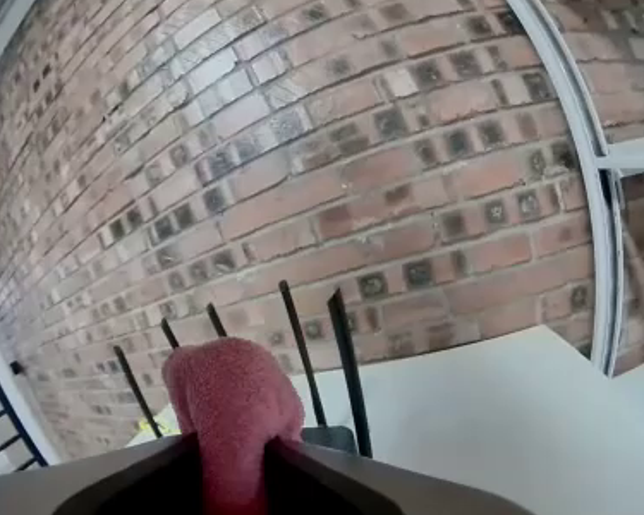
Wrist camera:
nearer the camera, the spot at (50, 158) or the cloth at (234, 421): The cloth at (234, 421).
the spot at (7, 290) camera depth: 67.0 cm.
more distant: the spot at (45, 438) or the spot at (363, 90): The spot at (45, 438).
the spot at (452, 241) depth estimate: 45.6 cm.
3D distance between the cloth at (234, 421) and the spot at (7, 290): 160.2 cm.
